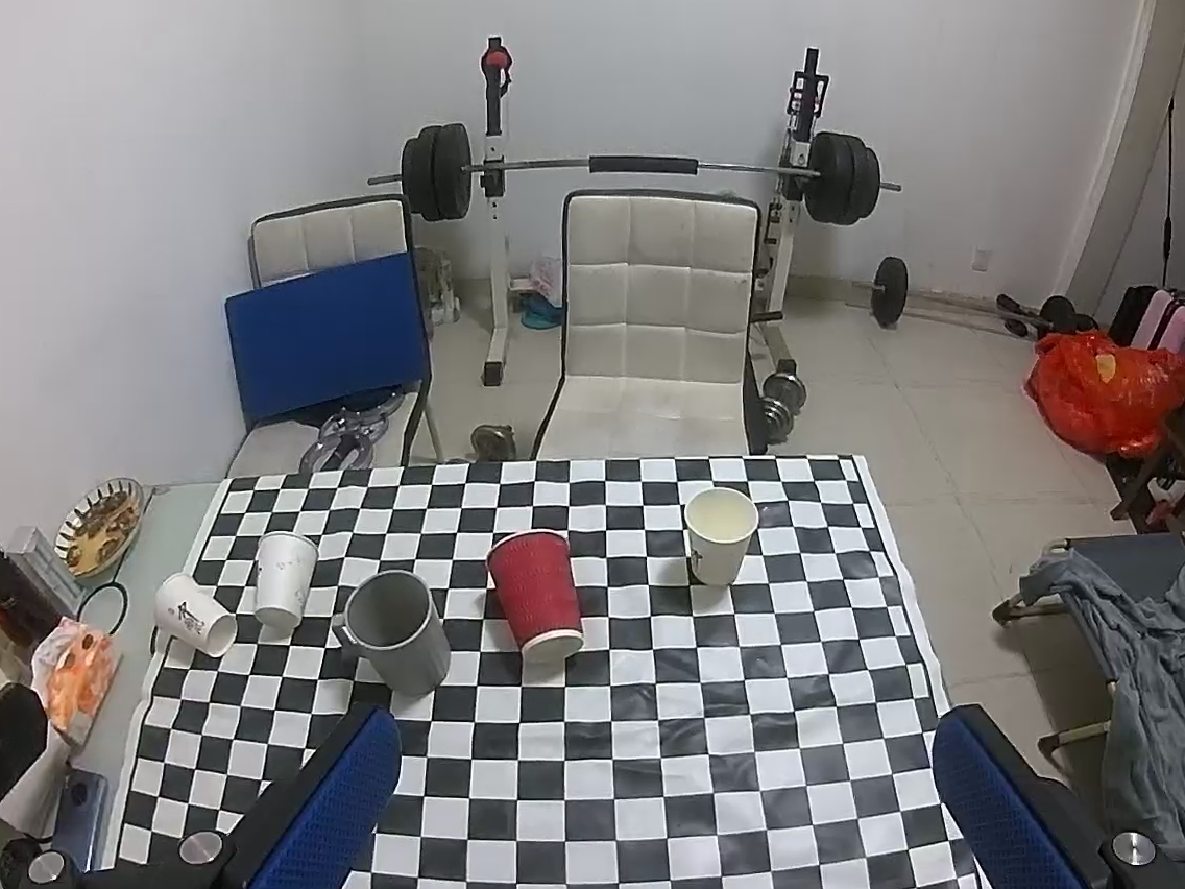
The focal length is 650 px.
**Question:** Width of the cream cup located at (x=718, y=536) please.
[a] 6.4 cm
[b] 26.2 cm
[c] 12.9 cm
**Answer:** a

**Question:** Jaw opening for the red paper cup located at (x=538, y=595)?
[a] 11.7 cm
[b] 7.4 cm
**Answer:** b

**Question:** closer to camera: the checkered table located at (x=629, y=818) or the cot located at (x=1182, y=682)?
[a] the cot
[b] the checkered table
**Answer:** b

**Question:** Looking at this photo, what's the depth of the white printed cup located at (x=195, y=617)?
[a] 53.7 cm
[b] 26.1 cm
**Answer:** a

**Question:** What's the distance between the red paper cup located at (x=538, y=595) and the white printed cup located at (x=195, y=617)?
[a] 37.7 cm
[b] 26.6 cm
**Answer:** a

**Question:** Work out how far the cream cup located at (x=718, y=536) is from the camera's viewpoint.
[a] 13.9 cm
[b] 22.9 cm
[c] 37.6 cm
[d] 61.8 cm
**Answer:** d

